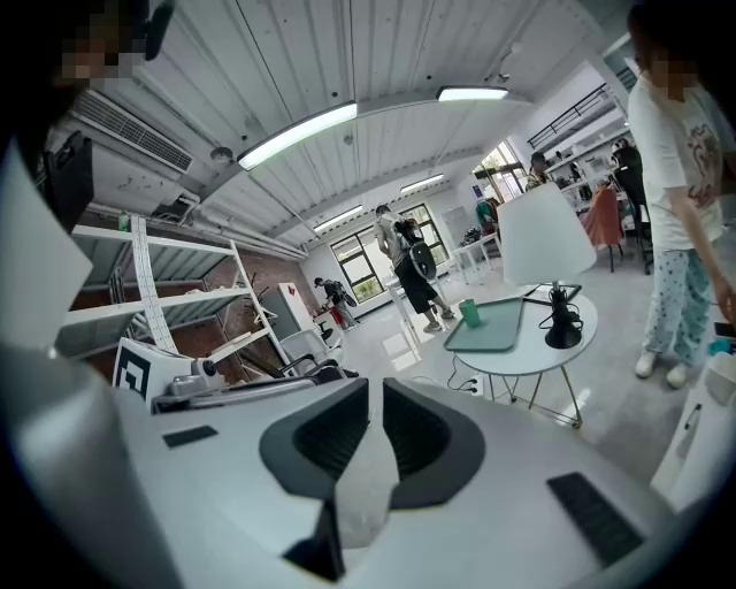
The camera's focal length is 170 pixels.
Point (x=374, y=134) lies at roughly 79 inches from the camera.
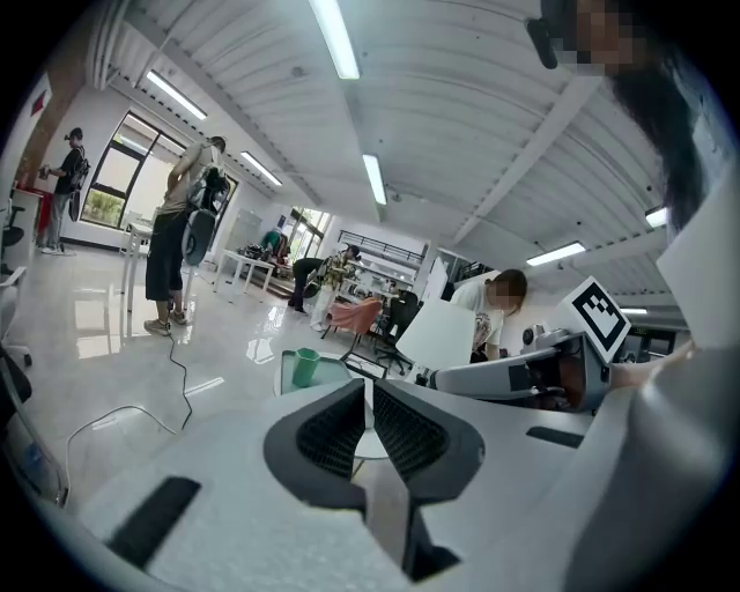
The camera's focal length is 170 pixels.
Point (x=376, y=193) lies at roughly 104 inches from the camera.
